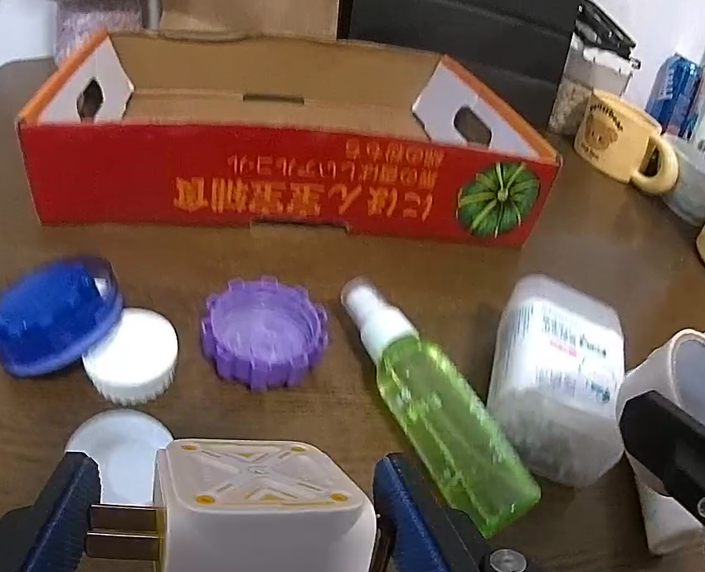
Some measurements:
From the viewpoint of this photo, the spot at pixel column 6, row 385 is 18.1 centimeters away.
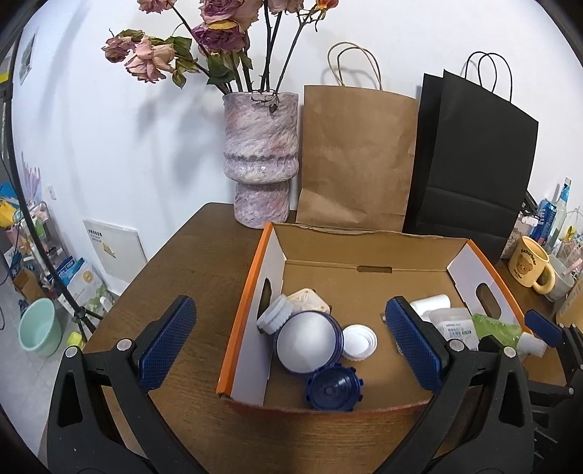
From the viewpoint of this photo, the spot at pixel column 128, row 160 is 50.5 centimeters away.
